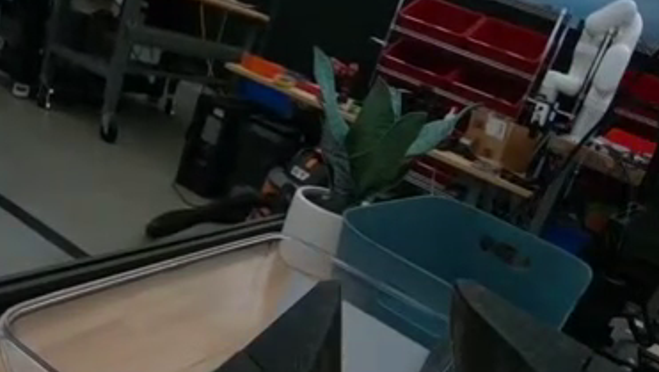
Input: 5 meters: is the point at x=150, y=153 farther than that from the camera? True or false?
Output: false
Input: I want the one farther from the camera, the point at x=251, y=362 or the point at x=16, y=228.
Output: the point at x=16, y=228
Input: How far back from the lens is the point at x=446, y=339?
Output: 0.39 meters
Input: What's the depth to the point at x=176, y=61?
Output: 4.01 meters
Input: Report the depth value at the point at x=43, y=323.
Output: 0.38 meters
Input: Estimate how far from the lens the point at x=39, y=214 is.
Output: 2.39 meters
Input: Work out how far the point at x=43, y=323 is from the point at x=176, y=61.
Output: 3.84 meters
